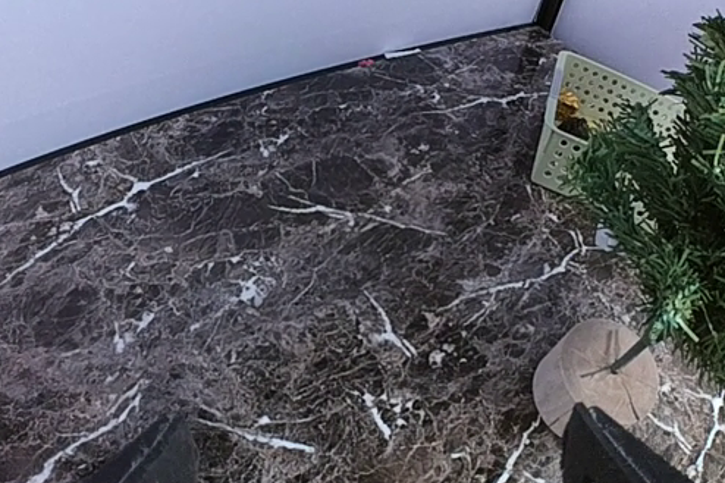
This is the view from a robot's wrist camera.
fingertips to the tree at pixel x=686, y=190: 8 in
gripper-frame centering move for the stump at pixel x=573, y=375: 6 in right, 7 in down
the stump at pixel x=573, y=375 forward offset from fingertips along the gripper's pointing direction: 7 in
